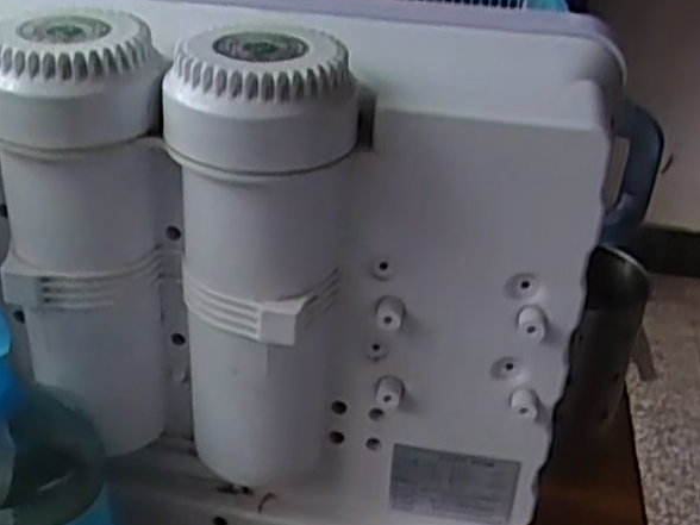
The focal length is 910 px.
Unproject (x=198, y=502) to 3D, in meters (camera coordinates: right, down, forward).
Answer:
(-0.103, 0.163, 0.609)

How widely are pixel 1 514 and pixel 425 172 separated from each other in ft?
0.99

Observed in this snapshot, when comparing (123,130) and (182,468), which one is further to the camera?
(182,468)

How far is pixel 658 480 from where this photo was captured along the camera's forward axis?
5.772 ft

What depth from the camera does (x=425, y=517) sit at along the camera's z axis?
59.7 centimetres

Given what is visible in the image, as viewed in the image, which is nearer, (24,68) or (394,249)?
(24,68)

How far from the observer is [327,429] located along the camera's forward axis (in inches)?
22.88

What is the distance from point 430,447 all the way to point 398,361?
6.5cm

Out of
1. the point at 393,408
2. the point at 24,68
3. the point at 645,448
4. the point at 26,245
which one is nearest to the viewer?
the point at 24,68

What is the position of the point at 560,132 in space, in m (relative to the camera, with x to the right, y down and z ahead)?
(0.104, -0.064, 0.463)

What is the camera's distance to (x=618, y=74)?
519 mm

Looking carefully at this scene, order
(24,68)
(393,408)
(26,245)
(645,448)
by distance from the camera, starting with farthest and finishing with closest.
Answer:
1. (645,448)
2. (393,408)
3. (26,245)
4. (24,68)

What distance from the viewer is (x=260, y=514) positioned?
0.61 m

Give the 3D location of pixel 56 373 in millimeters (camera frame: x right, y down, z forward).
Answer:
(-180, 68, 548)

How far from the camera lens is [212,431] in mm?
551

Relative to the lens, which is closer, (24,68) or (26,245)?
(24,68)

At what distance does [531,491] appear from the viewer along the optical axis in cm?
58.0

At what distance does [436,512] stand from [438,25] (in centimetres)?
30.7

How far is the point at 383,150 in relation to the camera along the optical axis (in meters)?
0.48

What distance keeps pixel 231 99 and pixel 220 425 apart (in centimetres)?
21.2

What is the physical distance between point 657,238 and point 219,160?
6.324 feet

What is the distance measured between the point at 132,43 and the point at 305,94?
0.354 ft

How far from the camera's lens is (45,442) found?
52.6 centimetres
